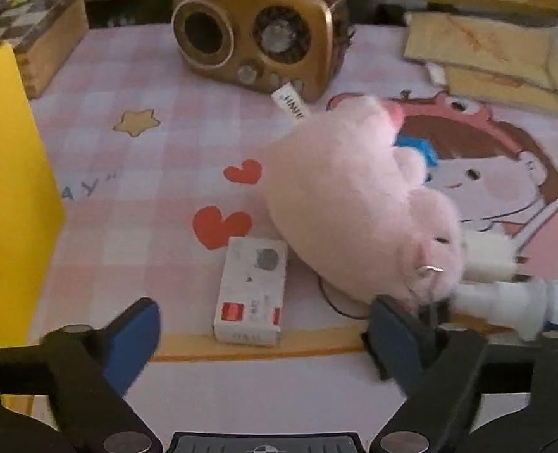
Input: What is the Euclidean distance between the surface at 233,45 and the surface at 307,224 (centimetres)?
Output: The distance is about 18.5 cm.
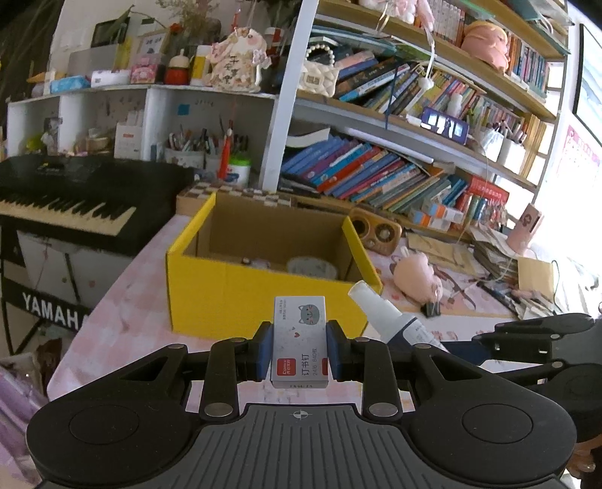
Input: What is the Euclidean distance between the surface at 423,267 and the surface at 257,233 (centimetres)?
Output: The distance is about 31.5 cm.
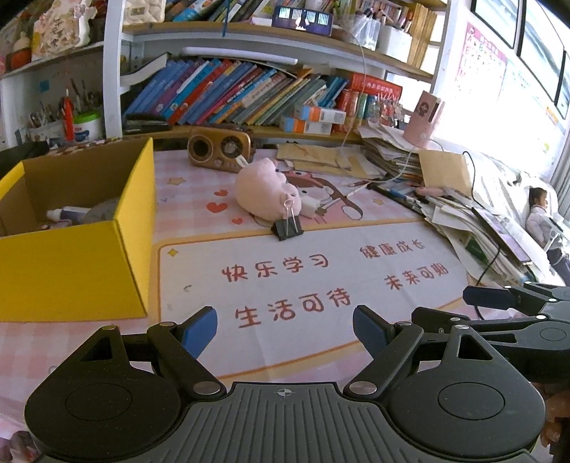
Input: What is the Euclidean distance between the surface at 138,271 and the surface at 303,347 (centimetres)?
Output: The distance is about 17.2 cm.
